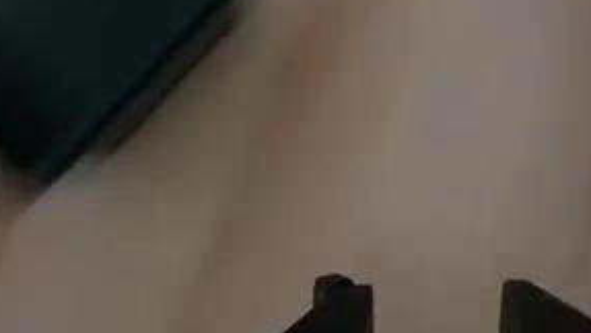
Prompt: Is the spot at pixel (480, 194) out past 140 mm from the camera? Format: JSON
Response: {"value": true}

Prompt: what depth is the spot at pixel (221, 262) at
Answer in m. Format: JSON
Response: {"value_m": 0.252}

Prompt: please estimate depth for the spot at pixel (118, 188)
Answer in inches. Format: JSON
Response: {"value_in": 10.3}

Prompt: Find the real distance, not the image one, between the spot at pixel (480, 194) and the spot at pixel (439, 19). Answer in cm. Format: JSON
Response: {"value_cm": 6.9}

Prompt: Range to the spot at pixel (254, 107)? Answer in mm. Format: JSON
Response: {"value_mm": 259}

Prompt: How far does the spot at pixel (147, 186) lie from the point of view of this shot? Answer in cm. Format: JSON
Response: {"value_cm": 26.0}

